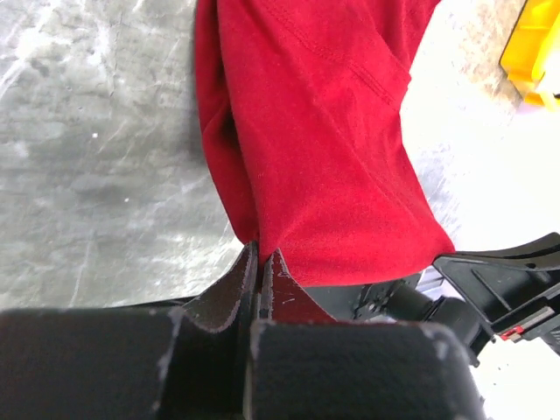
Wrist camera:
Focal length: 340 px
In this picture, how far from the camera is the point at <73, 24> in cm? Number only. 16.2
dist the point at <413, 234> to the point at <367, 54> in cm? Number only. 15.5
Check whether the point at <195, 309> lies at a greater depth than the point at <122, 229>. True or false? false
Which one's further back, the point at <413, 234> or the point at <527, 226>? point at <527, 226>
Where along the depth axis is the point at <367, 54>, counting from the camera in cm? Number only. 28.4
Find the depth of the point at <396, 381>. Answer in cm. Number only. 3.0
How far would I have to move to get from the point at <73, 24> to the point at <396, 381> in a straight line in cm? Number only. 20.0
